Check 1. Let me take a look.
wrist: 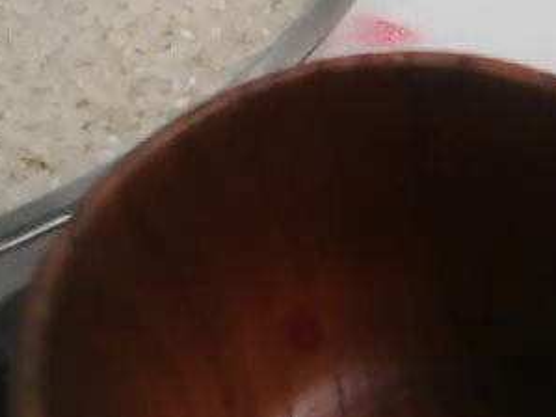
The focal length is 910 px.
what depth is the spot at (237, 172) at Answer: 111 mm
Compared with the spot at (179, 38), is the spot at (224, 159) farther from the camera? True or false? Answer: False
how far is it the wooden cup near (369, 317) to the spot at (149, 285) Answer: 34 mm
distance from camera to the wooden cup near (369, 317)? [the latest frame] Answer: 127 mm
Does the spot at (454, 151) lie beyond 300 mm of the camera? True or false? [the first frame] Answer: False
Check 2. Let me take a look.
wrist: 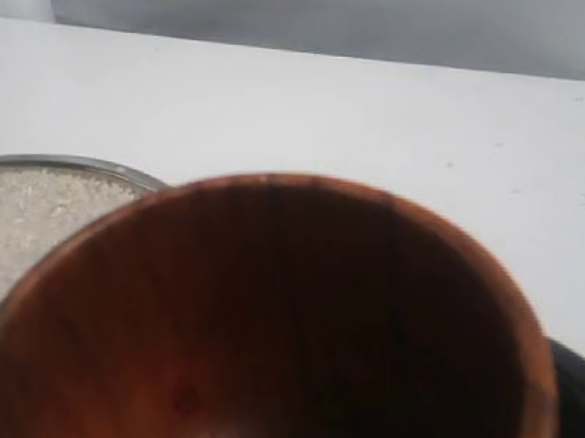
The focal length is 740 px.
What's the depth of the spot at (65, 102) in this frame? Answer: 496 mm
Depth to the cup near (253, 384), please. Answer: 128 mm
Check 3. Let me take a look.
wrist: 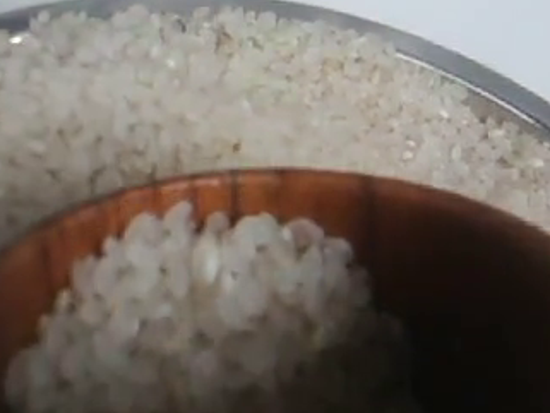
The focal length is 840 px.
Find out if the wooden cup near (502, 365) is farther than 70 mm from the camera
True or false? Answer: True
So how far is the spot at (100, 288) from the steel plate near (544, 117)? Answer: 127 mm
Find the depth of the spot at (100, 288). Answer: 105 mm
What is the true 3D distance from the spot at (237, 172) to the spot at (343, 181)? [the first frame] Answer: 14 mm
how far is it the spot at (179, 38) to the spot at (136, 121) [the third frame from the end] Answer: 23 mm
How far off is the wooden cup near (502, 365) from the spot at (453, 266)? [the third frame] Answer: 14 mm
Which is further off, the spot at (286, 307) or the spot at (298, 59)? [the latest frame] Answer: The spot at (298, 59)
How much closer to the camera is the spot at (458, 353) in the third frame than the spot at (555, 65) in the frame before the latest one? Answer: 420 mm
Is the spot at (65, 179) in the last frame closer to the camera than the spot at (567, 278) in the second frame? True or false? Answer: True
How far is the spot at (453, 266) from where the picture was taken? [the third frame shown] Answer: 113 mm
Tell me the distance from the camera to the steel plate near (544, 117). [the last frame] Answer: 196 mm
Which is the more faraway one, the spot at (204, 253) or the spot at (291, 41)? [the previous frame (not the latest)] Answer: The spot at (291, 41)
